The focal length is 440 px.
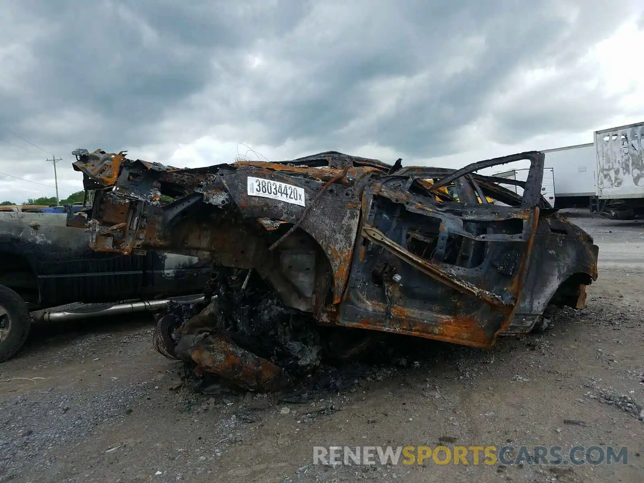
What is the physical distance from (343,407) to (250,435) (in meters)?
0.71

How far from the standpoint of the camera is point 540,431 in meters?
2.83

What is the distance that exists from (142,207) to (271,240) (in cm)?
100

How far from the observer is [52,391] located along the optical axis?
148 inches

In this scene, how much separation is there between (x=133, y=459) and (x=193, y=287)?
3114 millimetres

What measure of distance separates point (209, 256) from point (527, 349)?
3117 mm

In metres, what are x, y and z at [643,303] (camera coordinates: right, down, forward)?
(4.06, 0.79, 5.51)

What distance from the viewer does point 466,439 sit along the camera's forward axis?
9.09 ft

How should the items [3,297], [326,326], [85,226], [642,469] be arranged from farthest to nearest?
[3,297]
[326,326]
[85,226]
[642,469]

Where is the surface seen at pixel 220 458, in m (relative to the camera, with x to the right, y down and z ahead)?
(-0.62, 1.32, 2.66)

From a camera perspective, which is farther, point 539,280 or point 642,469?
point 539,280

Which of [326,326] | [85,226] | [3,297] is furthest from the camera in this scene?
[3,297]

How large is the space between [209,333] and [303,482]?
147 cm

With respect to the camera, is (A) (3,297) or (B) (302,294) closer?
(B) (302,294)

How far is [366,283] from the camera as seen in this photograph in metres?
3.29

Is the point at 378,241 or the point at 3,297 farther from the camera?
the point at 3,297

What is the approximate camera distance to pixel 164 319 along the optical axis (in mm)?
3957

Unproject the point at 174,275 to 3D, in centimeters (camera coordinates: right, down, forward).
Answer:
(-187, 43, 551)

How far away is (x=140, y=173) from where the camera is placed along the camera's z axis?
2771 mm

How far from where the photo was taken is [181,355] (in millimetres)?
3506

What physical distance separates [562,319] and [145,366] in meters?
4.62

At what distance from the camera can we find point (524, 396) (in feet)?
10.9

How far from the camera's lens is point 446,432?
9.39 feet
